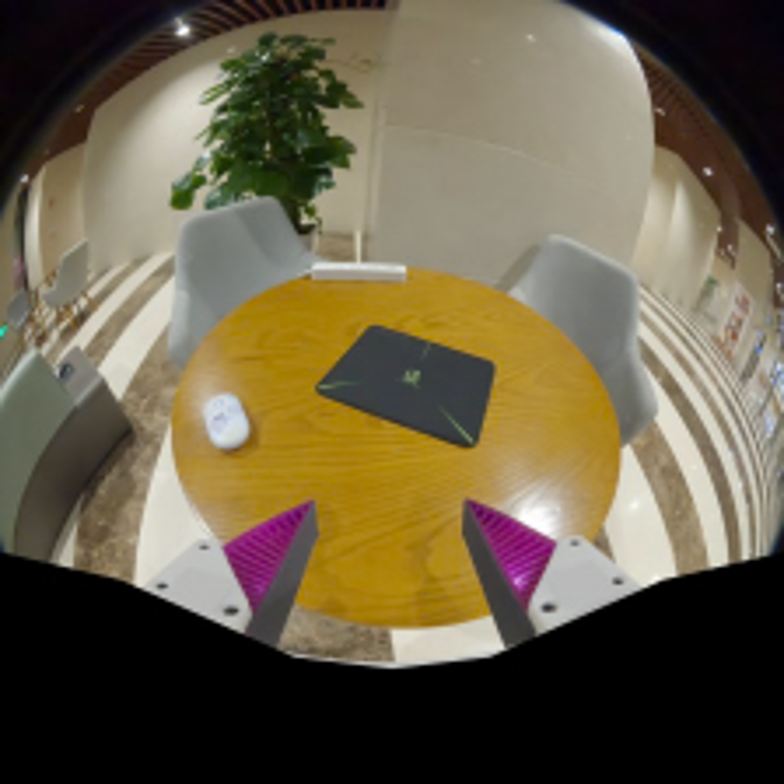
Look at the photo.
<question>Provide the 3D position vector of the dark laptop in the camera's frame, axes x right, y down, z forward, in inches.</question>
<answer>(2.1, -0.9, 19.2)</answer>
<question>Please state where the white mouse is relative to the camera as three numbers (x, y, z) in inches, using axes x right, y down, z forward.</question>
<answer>(-8.6, 1.6, 14.1)</answer>
